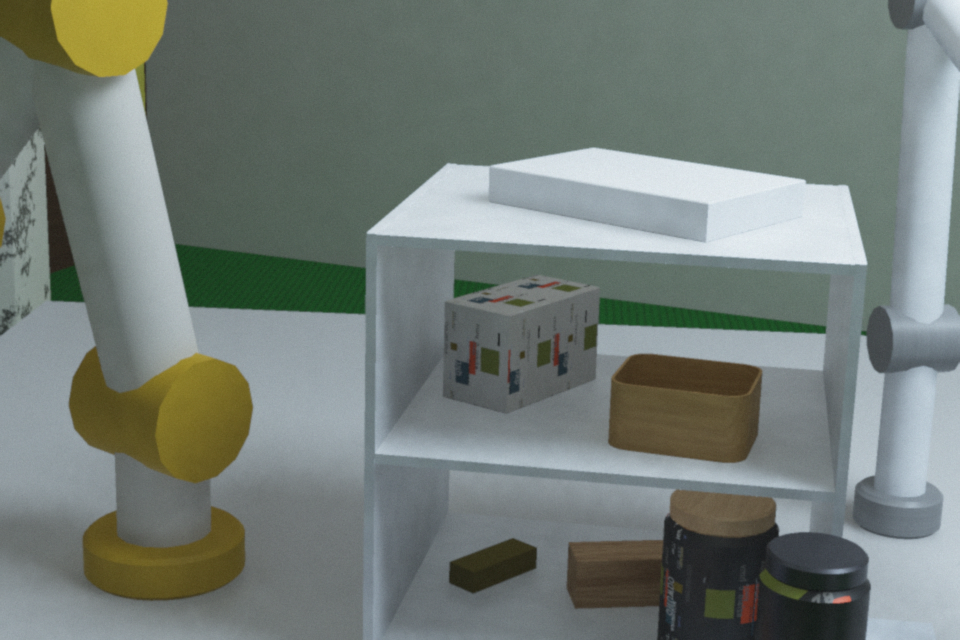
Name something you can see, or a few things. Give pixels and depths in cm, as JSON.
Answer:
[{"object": "tray", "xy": [685, 412], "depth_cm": 114.3}, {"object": "box", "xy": [648, 193], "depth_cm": 112.7}]

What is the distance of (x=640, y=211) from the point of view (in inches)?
44.65

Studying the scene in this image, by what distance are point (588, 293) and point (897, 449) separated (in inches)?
13.57

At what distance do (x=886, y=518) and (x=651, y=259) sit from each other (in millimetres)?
491

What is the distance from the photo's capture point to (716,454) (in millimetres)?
1144

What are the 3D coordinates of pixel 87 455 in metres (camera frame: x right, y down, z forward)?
(-0.382, 0.132, 1.599)

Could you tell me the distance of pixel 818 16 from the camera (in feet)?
14.235

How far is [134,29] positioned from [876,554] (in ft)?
2.484

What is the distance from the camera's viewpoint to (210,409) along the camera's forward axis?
1.276 meters

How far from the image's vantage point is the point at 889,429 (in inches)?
56.83

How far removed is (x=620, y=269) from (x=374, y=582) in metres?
3.598

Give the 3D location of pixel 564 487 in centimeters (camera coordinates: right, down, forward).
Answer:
(8.0, 15.8, 154.9)

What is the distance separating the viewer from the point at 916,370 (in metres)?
1.420

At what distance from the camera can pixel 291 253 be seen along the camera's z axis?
514.1 cm

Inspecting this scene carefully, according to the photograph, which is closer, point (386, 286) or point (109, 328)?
point (386, 286)

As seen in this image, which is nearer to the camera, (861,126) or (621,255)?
(621,255)

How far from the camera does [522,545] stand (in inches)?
52.91

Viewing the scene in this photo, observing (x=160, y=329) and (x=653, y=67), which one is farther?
(x=653, y=67)
